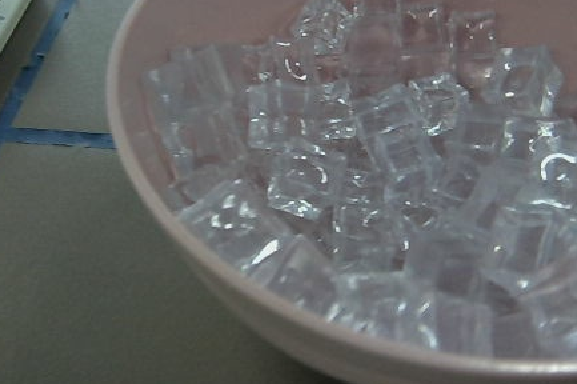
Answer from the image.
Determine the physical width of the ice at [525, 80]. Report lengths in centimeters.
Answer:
2.5 centimeters.
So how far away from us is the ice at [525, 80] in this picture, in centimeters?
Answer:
23.8 centimeters.
